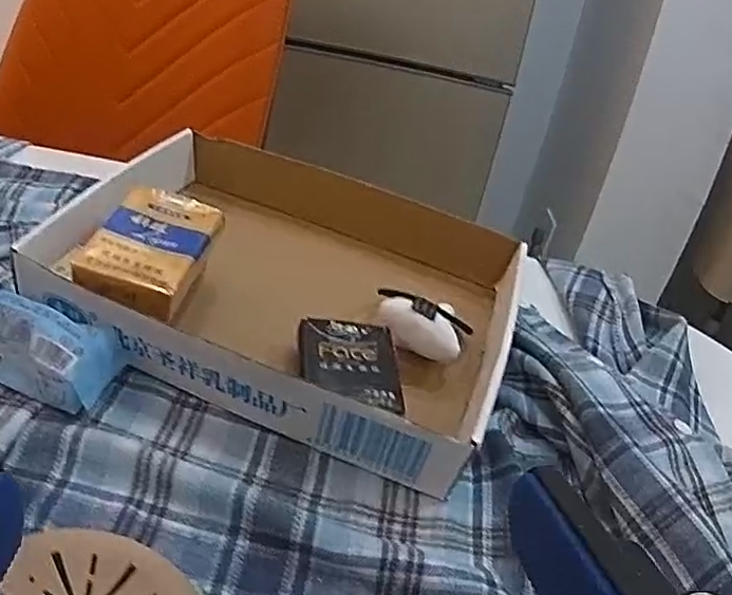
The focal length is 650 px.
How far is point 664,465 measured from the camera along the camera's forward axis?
0.288m

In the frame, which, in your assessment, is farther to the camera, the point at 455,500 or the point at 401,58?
the point at 401,58

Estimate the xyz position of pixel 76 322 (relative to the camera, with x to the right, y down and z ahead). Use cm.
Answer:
(-13.9, 1.3, 29.1)

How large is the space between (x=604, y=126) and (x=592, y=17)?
330 mm

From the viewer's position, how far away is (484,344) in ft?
1.218

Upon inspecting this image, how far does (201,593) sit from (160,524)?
0.112 feet

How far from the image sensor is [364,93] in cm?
104.8

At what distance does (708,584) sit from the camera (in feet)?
0.738

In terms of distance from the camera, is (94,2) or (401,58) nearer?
(94,2)

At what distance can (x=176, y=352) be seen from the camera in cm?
27.9

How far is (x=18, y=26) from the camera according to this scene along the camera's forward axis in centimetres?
65.1

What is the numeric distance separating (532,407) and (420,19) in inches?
32.25

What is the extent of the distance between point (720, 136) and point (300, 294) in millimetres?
1094

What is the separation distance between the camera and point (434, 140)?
1.088 m

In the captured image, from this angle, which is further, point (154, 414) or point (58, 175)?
point (58, 175)

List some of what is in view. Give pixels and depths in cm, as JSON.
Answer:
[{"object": "orange chair", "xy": [151, 42], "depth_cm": 62.7}, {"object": "blue tissue pack", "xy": [30, 349], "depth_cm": 25.3}, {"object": "shirt", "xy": [373, 581], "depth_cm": 22.9}, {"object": "open cardboard box", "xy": [500, 338], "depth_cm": 32.8}]

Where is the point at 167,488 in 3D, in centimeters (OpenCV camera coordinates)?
(-7.7, 7.7, 24.2)

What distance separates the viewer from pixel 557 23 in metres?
1.452
